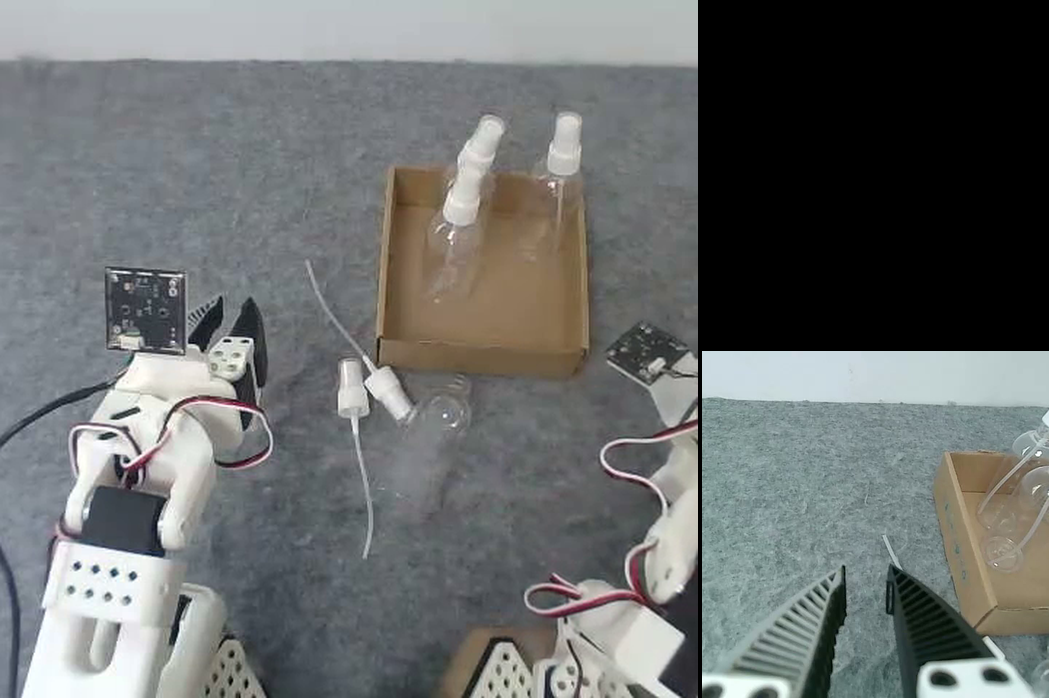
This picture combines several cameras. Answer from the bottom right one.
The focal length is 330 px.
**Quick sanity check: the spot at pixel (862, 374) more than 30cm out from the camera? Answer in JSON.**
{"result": true}

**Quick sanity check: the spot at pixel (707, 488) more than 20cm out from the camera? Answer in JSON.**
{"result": true}

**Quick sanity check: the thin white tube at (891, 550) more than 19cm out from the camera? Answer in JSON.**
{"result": true}

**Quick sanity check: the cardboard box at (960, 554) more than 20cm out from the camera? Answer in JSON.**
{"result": true}

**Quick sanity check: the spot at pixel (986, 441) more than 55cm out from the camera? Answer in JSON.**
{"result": false}

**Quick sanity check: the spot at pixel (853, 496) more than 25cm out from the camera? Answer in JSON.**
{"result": true}

